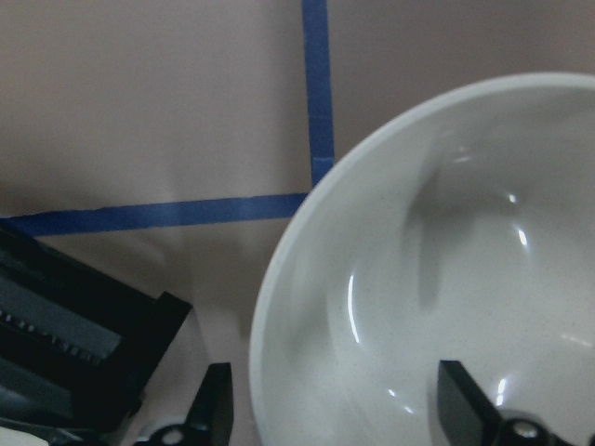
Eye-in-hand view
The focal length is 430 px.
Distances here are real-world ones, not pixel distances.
The Euclidean distance from the spot at pixel (63, 145) to the spot at pixel (76, 309) measures 6.9 centimeters.
The camera sees the spot at pixel (63, 145) at a depth of 17.1 centimeters.
The camera is separated from the spot at pixel (488, 326) by 18.7 centimeters.
The distance from the camera to the spot at pixel (193, 227) is 18.0 centimeters.
